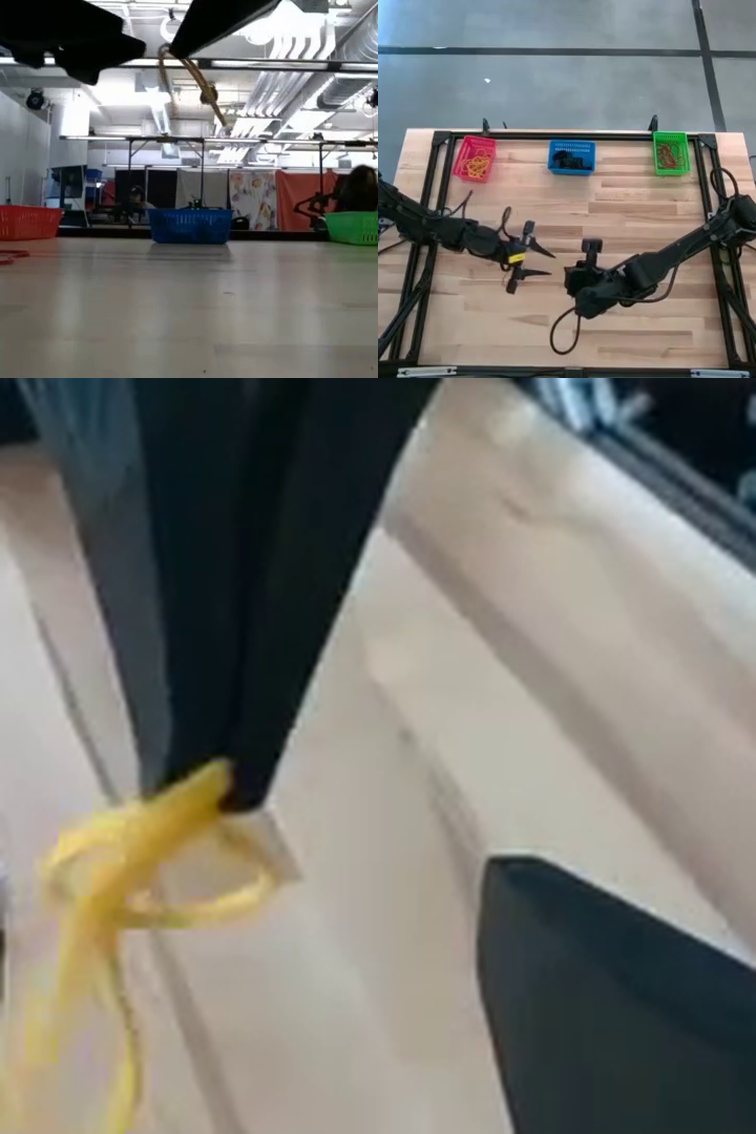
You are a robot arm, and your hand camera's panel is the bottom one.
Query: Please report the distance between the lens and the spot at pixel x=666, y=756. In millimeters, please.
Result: 394 millimeters.
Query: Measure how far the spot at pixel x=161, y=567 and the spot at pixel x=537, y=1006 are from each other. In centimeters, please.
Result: 6.4 centimeters.
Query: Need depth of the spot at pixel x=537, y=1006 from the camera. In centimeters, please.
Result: 9.6 centimeters.
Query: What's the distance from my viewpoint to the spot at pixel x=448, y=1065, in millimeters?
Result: 311 millimeters.
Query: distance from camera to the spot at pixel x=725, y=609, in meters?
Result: 0.450 meters.
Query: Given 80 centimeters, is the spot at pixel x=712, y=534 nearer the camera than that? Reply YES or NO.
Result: YES.
